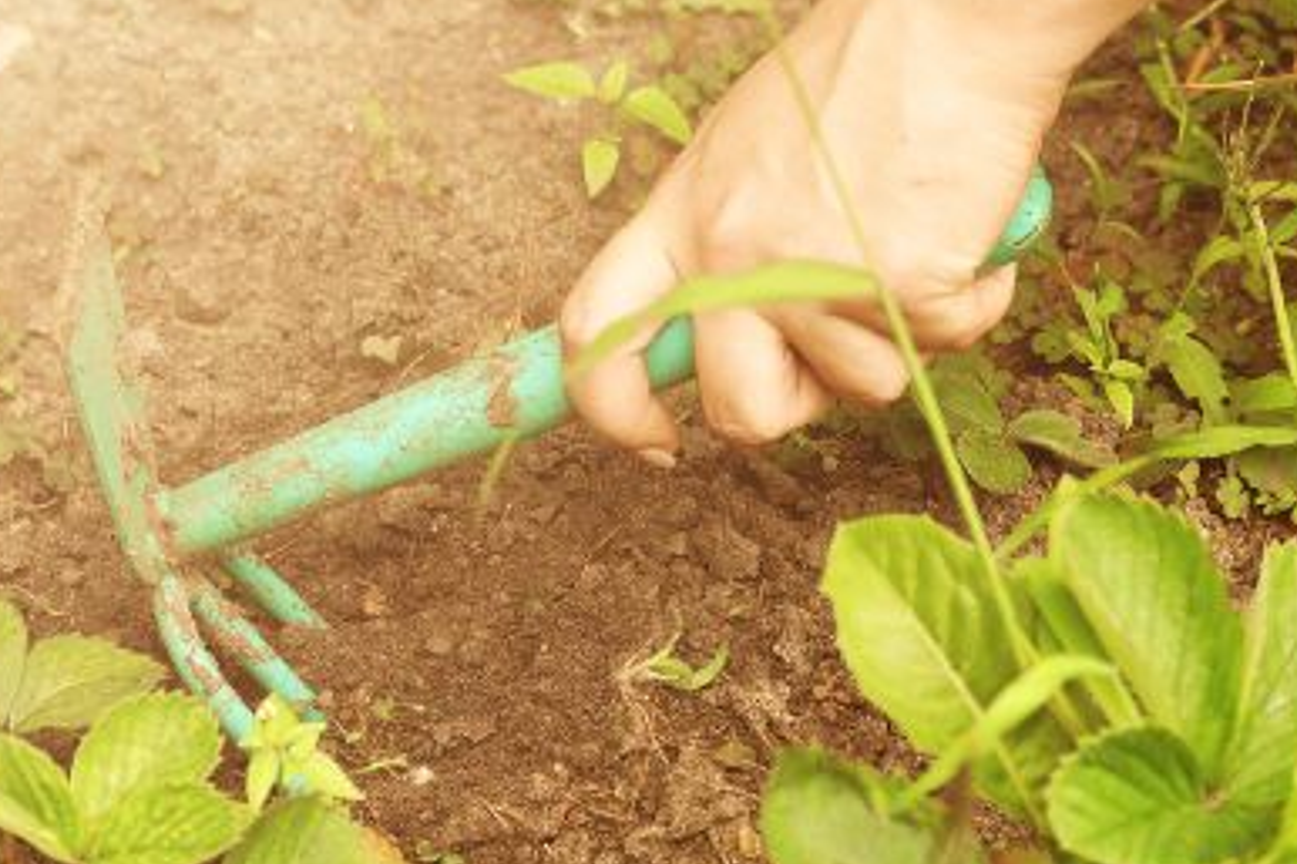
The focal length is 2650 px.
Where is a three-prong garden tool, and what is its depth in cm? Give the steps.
Location: (324, 472)
Edge pixels: (122, 546), (1050, 210)
Size in pixels = √((1050 − 122)² + (546 − 210)²) = 987 px
Physical size ≈ 23.1 cm
Depth = focal length × physical size ÷ size in pixels = 2650 × 23.1 ÷ 987 = 62.0 cm
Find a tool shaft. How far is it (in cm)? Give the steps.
Location: (398, 435)
Edge pixels: (169, 522), (693, 334)
Size in pixels = √((693 − 169)² + (522 − 334)²) = 557 px
Physical size ≈ 12.8 cm
Depth = focal length × physical size ÷ size in pixels = 2650 × 12.8 ÷ 557 = 60.9 cm
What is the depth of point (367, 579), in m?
0.67
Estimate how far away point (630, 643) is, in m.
0.65
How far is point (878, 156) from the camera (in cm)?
59.4
